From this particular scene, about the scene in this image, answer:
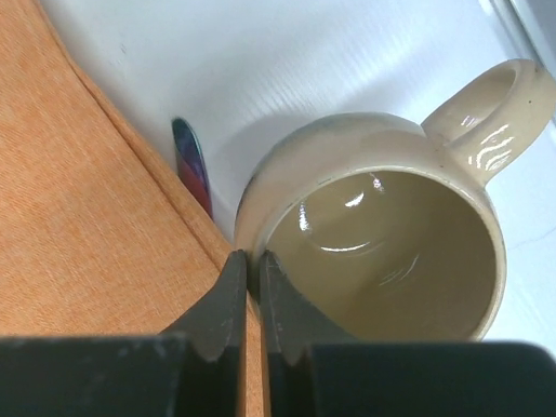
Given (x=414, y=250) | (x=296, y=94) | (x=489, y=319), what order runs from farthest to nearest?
1. (x=296, y=94)
2. (x=414, y=250)
3. (x=489, y=319)

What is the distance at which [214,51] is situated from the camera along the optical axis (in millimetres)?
248

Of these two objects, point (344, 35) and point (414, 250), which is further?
point (344, 35)

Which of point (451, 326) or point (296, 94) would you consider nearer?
point (451, 326)

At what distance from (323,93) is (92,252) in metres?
0.174

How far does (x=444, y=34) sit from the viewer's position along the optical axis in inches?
10.15

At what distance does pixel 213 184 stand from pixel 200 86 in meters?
0.060

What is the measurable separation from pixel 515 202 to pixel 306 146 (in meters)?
0.201

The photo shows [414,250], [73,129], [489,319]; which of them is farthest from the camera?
[73,129]

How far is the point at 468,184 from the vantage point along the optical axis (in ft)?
0.457

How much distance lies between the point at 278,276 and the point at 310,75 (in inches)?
6.76

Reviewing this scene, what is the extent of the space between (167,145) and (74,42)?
3.10 inches

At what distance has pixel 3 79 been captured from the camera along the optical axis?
0.754 ft

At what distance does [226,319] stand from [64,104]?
196 millimetres

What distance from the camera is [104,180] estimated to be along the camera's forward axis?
242mm

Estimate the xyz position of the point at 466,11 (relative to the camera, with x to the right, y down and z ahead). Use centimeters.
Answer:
(11.2, -11.8, 25.6)

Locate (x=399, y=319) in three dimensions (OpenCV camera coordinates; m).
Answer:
(0.050, 0.046, 0.176)

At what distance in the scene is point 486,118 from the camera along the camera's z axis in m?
0.147

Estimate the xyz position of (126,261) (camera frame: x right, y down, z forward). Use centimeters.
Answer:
(-9.5, 3.4, 25.9)

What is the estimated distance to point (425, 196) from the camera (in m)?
0.177

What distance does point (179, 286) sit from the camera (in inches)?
10.35

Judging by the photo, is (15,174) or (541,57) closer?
(15,174)

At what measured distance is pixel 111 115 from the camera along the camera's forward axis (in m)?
0.225
